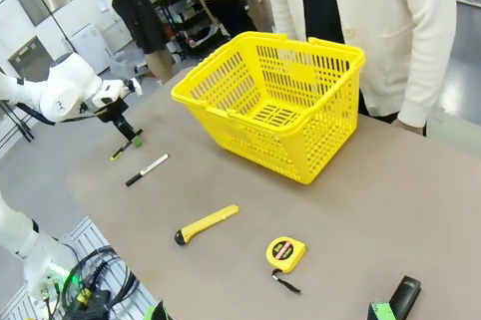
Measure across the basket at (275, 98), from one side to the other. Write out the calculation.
True size ≈ 27.5 cm
Edges: (243, 155), (295, 41)
Apparent size = √((295 - 243)² + (155 - 41)²) = 125 px
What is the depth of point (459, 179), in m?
0.616
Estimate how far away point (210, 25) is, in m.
3.223
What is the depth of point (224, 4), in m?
2.121
